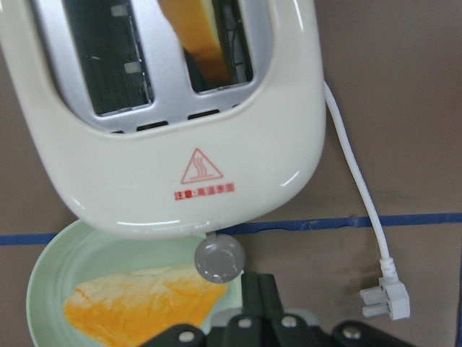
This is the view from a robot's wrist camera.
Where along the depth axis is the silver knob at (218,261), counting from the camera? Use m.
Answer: The camera is 0.160 m from the silver knob at (218,261).
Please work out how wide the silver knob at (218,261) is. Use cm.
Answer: About 2.5 cm across.
